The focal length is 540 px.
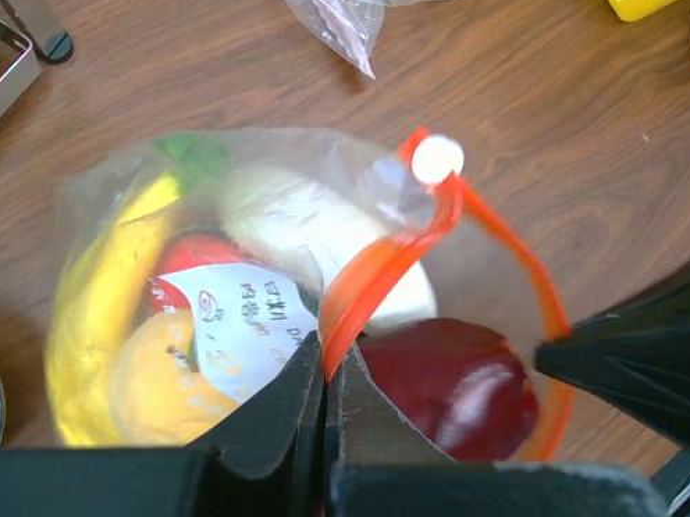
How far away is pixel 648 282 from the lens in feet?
1.322

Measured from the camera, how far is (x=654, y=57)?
0.430 metres

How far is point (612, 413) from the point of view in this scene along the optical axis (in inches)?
15.10

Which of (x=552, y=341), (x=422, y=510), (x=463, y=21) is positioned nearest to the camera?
(x=422, y=510)

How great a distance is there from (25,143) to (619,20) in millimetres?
445

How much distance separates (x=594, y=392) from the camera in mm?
236

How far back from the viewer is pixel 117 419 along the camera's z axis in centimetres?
22.2

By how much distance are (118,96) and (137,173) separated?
65 mm

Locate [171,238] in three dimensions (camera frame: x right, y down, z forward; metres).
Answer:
(-0.078, -0.009, 0.248)

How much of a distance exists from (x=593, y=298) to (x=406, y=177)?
0.846 ft

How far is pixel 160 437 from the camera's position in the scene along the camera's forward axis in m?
0.210

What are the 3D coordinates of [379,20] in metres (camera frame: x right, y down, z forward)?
(0.022, -0.156, 0.351)

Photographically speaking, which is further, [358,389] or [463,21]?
[463,21]

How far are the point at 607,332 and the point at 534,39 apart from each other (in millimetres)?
281

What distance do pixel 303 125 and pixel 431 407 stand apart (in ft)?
0.772

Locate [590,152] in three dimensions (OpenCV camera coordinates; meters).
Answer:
(0.188, -0.082, 0.407)

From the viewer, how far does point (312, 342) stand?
134 millimetres

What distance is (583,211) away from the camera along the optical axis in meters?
0.400

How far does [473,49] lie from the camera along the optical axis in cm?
39.8

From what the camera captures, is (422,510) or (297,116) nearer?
(422,510)

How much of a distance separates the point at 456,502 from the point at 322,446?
53 millimetres

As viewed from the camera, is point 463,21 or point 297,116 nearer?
point 297,116

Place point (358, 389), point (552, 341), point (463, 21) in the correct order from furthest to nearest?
point (463, 21), point (552, 341), point (358, 389)
